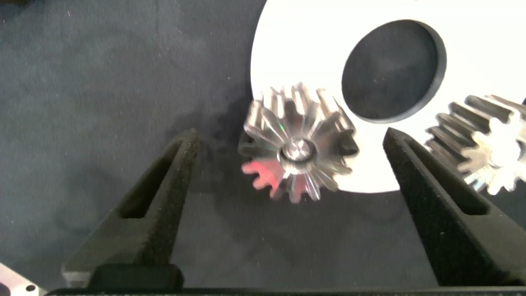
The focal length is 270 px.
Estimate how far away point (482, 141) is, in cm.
11.1
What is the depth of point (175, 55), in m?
0.13
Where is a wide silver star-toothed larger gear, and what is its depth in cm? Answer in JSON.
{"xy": [297, 143], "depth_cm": 10.8}
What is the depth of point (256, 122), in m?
0.11
